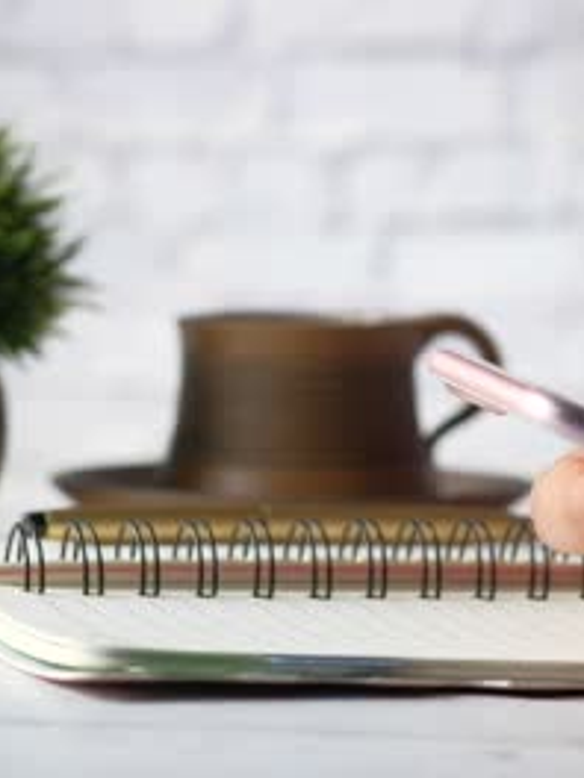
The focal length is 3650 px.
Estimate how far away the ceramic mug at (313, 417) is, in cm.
108.2
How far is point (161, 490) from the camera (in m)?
1.107
